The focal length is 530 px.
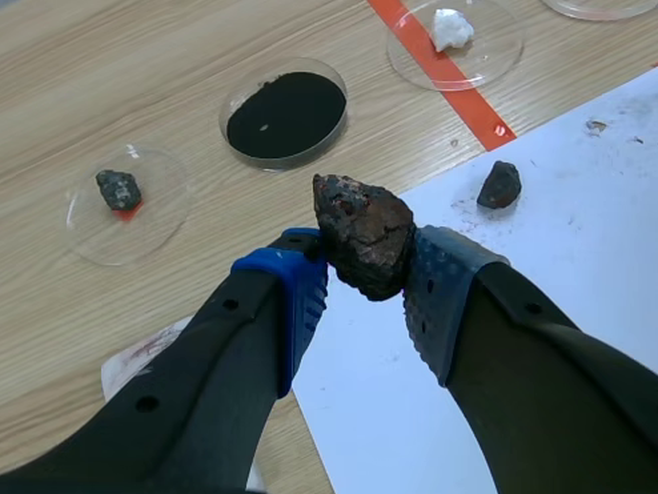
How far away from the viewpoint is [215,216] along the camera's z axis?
329mm

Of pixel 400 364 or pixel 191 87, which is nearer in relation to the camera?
pixel 400 364

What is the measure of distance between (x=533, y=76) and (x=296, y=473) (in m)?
0.273

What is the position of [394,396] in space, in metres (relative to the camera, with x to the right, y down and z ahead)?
(0.032, 0.074, 0.258)

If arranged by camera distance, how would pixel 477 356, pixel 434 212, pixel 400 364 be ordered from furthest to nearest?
pixel 434 212 → pixel 400 364 → pixel 477 356

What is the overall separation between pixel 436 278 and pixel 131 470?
8.4 cm

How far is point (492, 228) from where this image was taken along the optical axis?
0.950ft

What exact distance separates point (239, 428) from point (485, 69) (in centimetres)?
30.9

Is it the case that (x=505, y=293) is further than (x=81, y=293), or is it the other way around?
(x=81, y=293)

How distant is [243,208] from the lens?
328mm

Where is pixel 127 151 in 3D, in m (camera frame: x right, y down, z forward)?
(-0.144, -0.068, 0.370)

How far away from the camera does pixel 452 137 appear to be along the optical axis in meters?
0.322

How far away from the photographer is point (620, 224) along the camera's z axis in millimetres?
276

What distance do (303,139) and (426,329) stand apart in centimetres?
22.6

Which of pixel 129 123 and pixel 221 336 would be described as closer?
pixel 221 336

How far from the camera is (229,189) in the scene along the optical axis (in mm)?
337

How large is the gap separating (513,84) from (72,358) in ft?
1.039

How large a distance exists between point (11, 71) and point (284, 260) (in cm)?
44.0

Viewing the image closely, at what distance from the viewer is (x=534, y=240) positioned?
282 millimetres

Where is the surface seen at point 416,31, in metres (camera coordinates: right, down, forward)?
(0.061, -0.151, 0.368)

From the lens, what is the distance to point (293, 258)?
124 millimetres

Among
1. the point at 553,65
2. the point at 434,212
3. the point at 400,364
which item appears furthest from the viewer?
the point at 553,65

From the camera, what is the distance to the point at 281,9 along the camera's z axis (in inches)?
16.05
